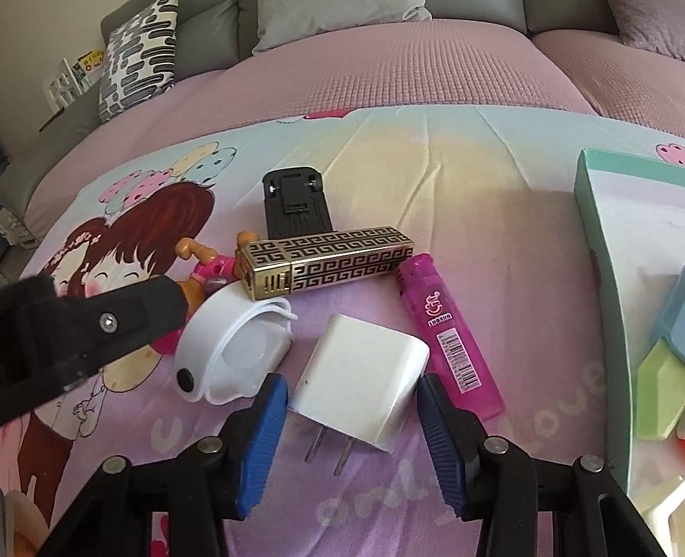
### Of the two, pixel x=152, y=45 and pixel x=473, y=376, which one is farther back?
Pixel x=152, y=45

### Pixel x=274, y=427 is how far from the camera? Roughly is fine.
95 millimeters

### Pixel x=311, y=115 — depth? Roughly is fine.
312 millimeters

### How far is pixel x=375, y=79 to pixel x=311, y=115? Roughly is fine.
111 millimeters

